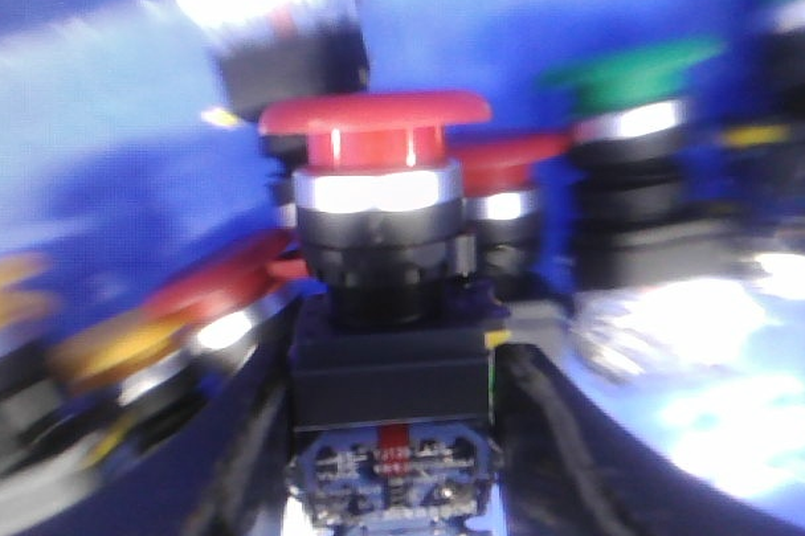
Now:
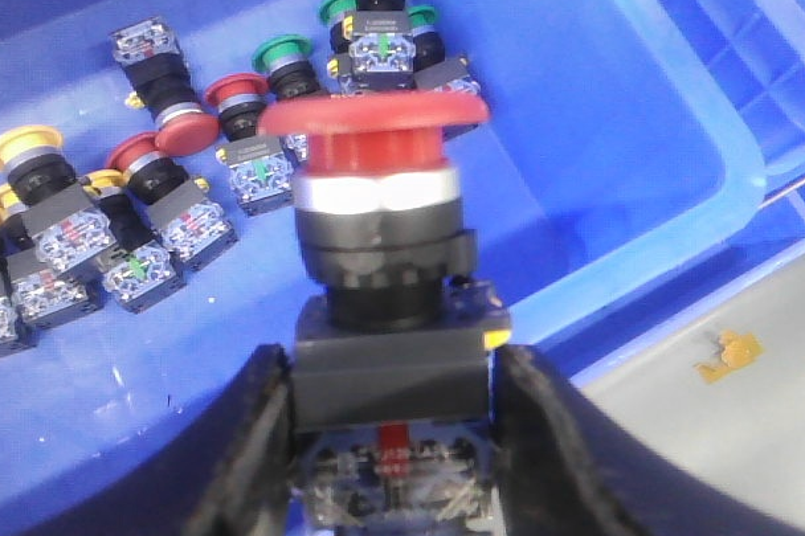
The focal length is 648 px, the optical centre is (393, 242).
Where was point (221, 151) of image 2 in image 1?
hidden
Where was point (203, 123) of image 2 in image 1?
hidden
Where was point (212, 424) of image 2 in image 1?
on the gripper
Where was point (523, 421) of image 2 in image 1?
on the gripper
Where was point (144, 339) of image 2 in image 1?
out of view
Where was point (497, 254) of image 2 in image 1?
out of view
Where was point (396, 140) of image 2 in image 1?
moved
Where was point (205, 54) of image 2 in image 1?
[400, 34]
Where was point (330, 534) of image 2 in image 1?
moved
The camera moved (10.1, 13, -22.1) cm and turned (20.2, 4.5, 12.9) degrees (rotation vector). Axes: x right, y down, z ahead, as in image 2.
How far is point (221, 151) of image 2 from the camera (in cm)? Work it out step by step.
Same point in image 1: hidden, so can't triangulate
Depth by eye: about 37.3 cm
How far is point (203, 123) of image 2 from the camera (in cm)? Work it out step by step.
Same point in image 1: hidden, so can't triangulate
Depth by eye: about 37.3 cm
